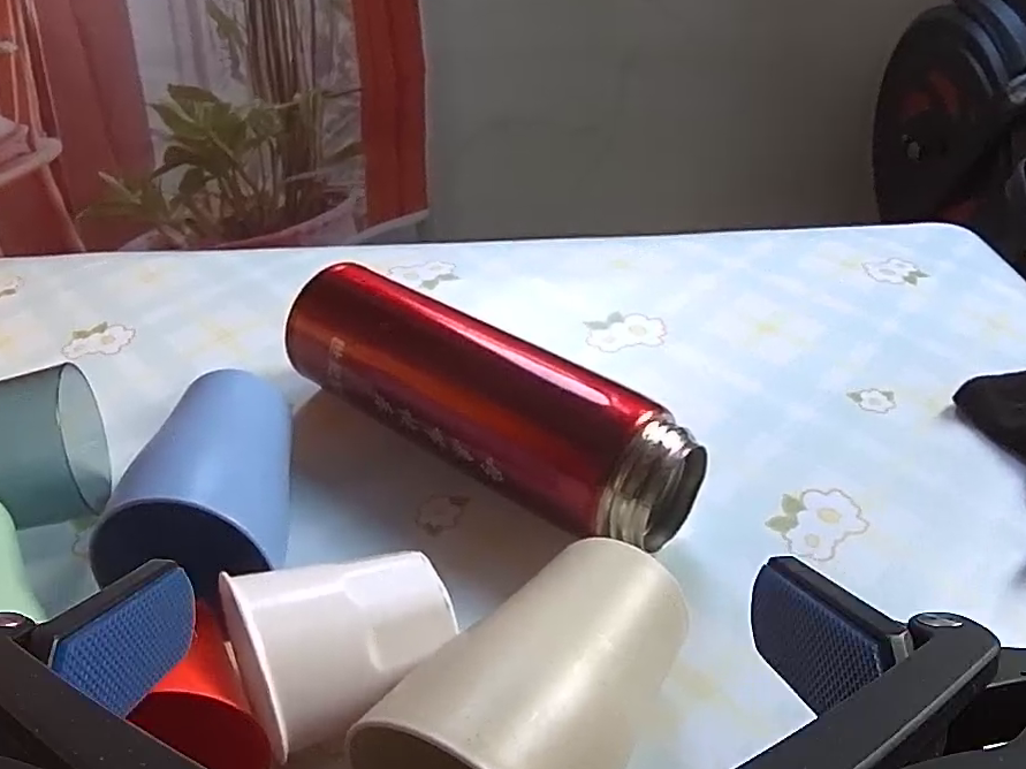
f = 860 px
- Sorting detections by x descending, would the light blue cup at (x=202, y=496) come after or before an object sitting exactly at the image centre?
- after
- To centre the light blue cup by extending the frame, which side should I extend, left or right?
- left
